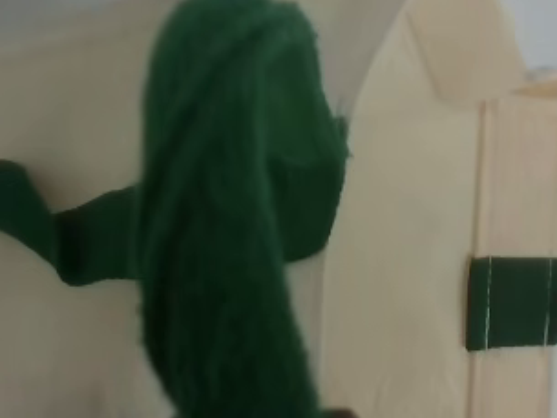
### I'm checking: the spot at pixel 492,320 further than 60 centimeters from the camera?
nope

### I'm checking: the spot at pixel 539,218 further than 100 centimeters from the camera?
nope

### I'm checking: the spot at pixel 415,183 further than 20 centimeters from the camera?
yep

